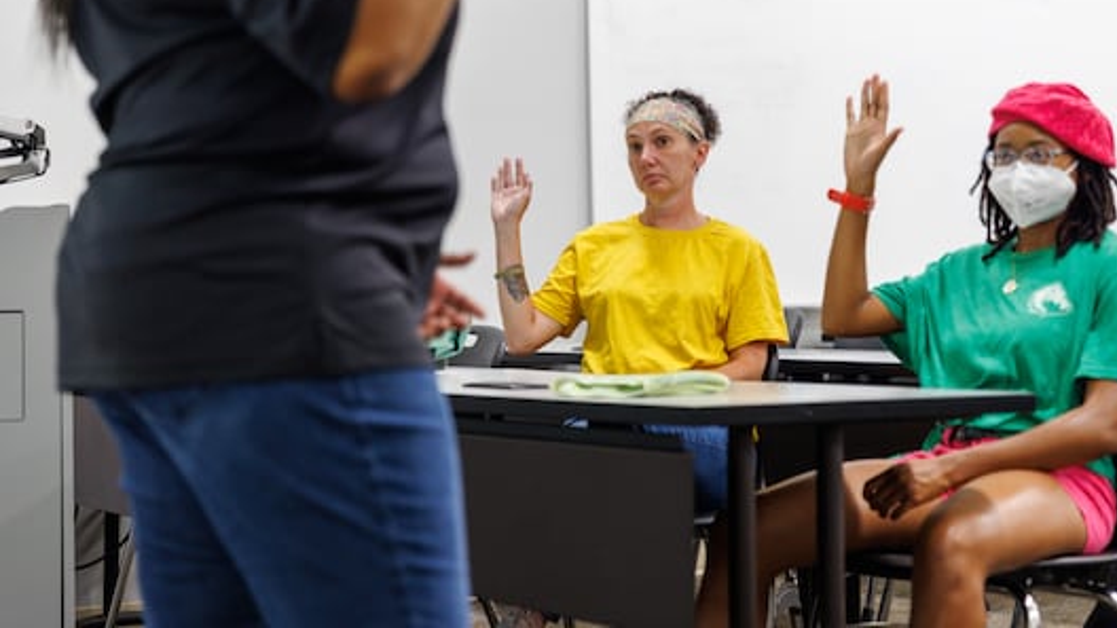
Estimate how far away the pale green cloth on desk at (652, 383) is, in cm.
207.8
